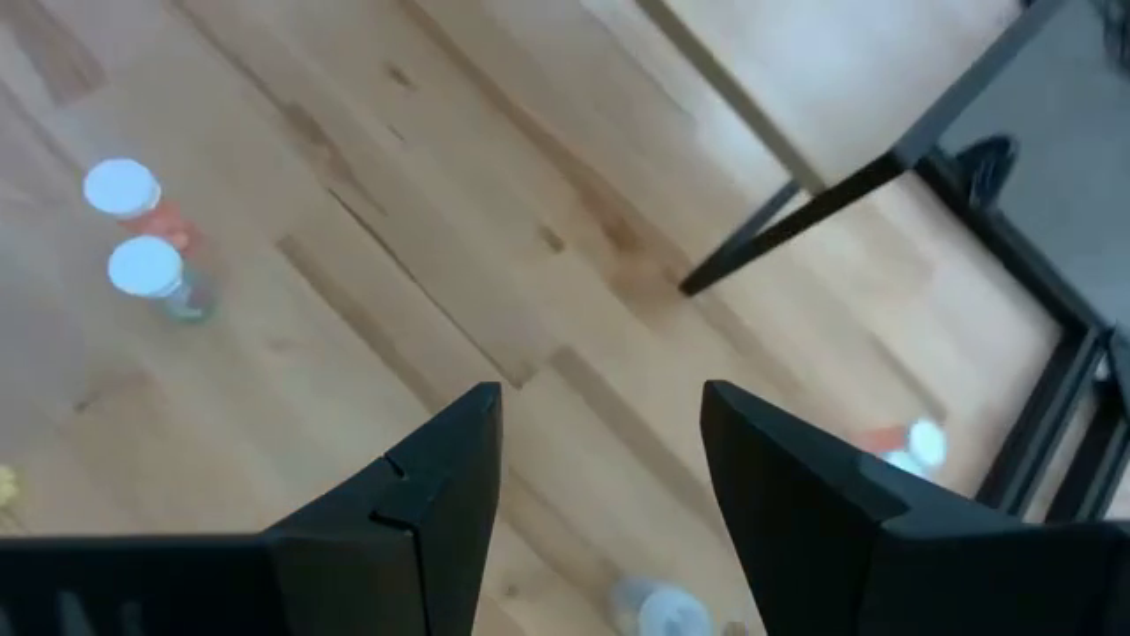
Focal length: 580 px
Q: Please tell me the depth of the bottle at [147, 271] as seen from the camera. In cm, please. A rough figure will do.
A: From where the picture was taken, the bottle at [147, 271] is about 24 centimeters away.
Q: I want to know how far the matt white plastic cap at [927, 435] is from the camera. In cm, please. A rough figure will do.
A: The depth of the matt white plastic cap at [927, 435] is 33 centimeters.
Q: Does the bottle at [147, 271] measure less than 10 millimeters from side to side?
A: no
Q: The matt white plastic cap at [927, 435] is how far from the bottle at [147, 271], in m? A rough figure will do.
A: A straight line from the bottle at [147, 271] to the matt white plastic cap at [927, 435] would be 0.41 meters long.
